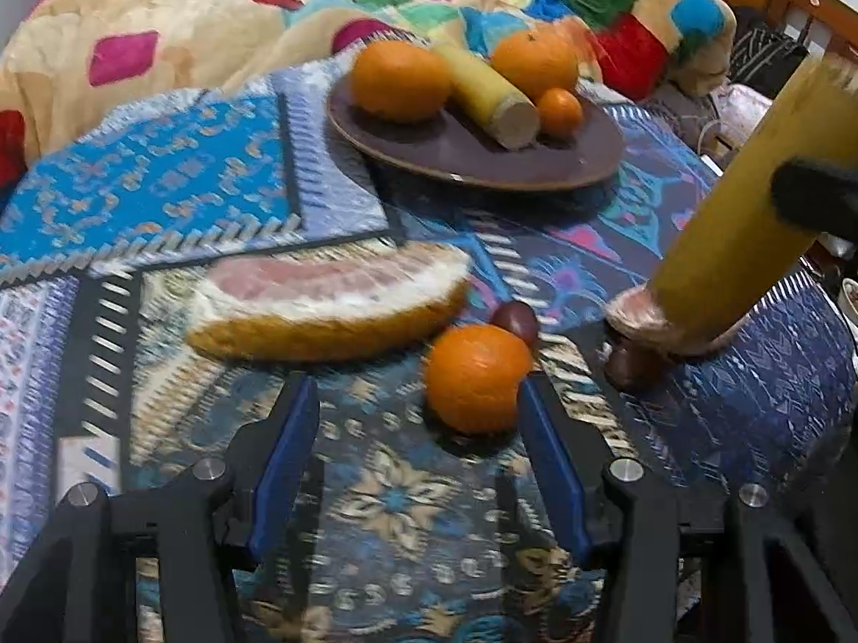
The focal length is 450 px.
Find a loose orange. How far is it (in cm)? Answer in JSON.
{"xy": [477, 378], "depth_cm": 13.5}
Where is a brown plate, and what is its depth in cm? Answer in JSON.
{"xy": [462, 155], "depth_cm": 25.7}
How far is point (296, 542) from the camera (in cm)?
11.4
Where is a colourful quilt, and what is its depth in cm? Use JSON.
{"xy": [301, 8], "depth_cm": 49.5}
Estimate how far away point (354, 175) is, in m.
0.24
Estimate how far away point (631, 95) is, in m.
0.61
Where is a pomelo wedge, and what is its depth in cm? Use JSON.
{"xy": [330, 302], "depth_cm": 15.4}
